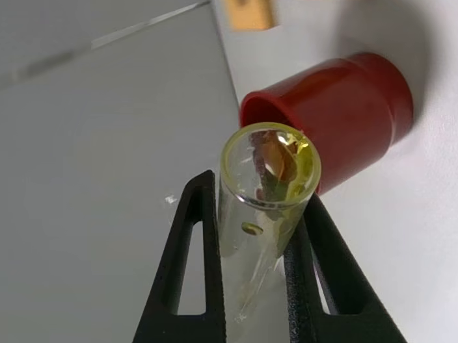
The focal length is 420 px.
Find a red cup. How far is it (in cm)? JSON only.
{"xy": [344, 101], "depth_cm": 25.7}
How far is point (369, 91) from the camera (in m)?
0.263
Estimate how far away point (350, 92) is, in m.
0.260
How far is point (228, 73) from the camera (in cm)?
47.7
